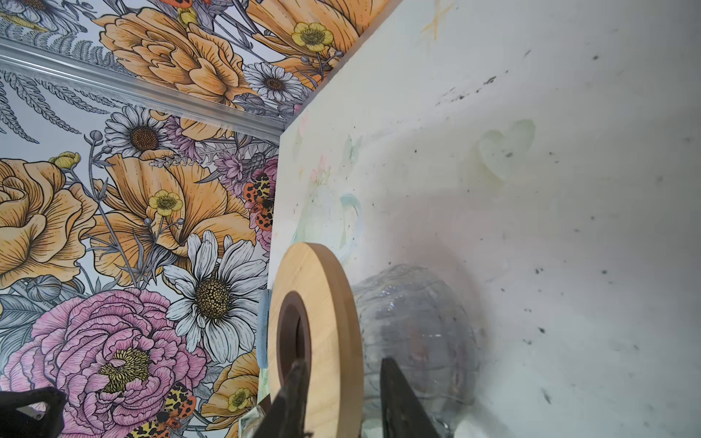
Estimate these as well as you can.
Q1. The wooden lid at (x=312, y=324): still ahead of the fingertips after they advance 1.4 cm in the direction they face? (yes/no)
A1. Yes

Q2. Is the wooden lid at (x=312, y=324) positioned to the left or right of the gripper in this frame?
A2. The wooden lid at (x=312, y=324)? left.

